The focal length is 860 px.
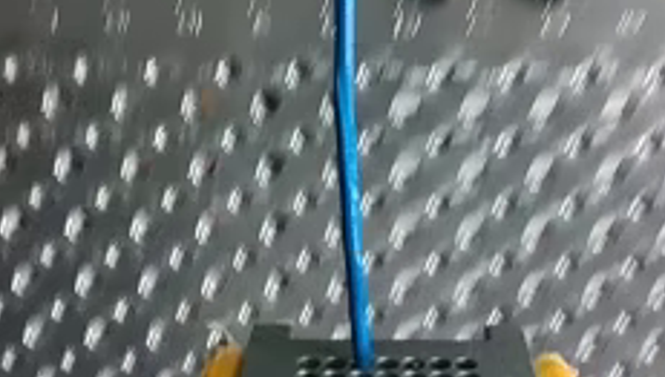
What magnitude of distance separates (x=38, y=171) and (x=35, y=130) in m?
0.013

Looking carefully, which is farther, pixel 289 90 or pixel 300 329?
pixel 300 329

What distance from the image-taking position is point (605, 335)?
0.270 m

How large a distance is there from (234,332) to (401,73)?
101mm

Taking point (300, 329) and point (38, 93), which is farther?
point (300, 329)

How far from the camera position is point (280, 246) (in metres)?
0.268

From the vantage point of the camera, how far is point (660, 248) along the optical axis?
257 millimetres

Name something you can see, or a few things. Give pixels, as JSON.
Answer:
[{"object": "cable", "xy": [349, 128]}]

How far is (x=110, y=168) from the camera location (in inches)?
10.35

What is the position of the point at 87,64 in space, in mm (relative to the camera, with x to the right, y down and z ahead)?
(-69, -35, 252)

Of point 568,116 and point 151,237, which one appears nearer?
point 568,116

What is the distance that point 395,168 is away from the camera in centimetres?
25.5

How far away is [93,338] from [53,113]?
7.6 centimetres

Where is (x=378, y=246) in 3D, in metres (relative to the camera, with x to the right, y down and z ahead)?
(0.014, 0.018, 0.265)

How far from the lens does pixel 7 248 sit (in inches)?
10.87

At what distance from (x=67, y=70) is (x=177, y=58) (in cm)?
3.2

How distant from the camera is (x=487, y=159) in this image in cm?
25.1

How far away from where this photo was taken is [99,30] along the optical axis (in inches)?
9.76
